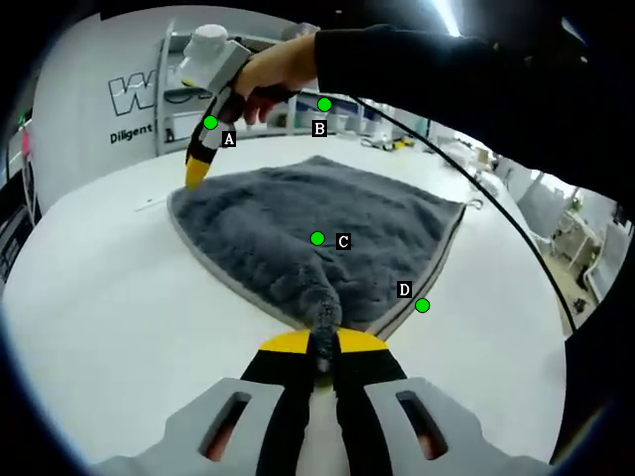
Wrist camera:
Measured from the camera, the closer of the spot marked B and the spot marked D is the spot marked D.
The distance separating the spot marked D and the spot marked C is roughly 10.9 centimetres.
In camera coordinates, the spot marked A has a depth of 18.8 centimetres.
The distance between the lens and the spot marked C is 19.1 centimetres.
